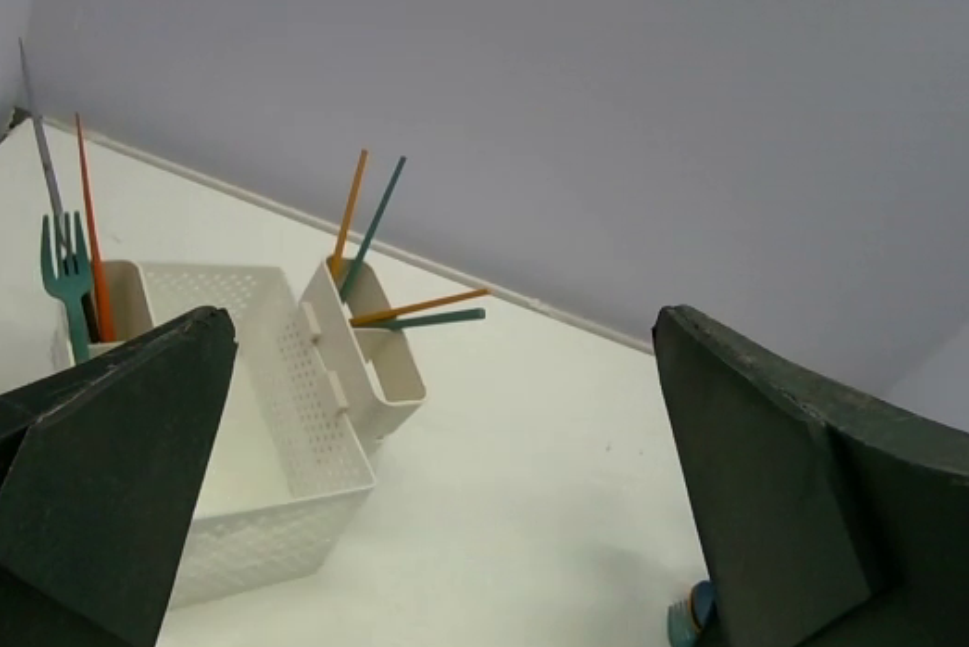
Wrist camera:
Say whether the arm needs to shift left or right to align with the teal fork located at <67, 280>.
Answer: left
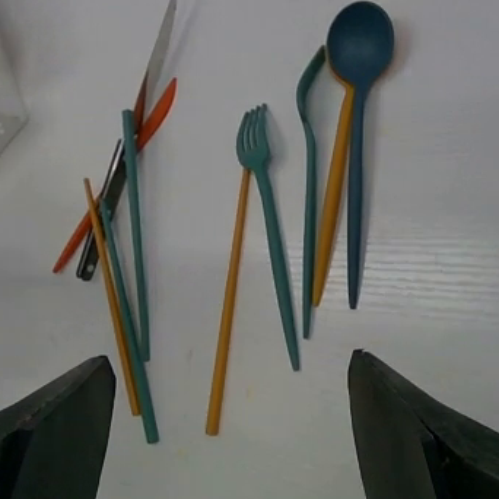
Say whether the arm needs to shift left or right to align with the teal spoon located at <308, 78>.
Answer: right
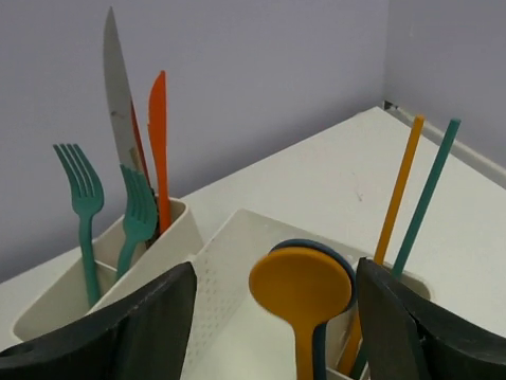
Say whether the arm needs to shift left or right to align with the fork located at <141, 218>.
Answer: left
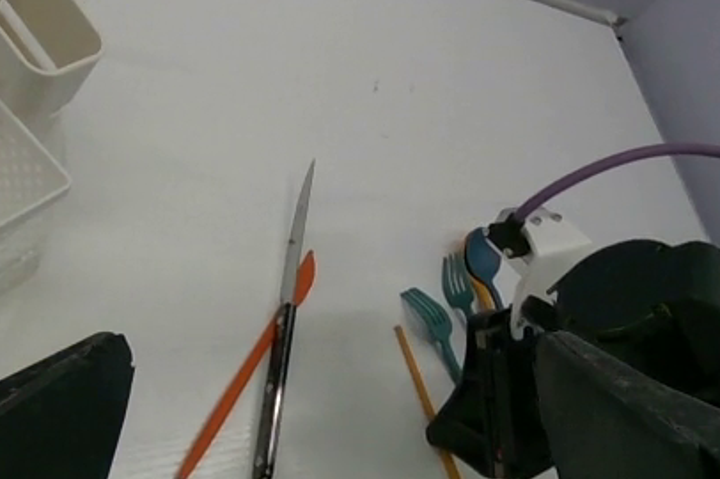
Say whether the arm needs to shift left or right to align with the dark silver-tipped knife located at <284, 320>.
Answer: left
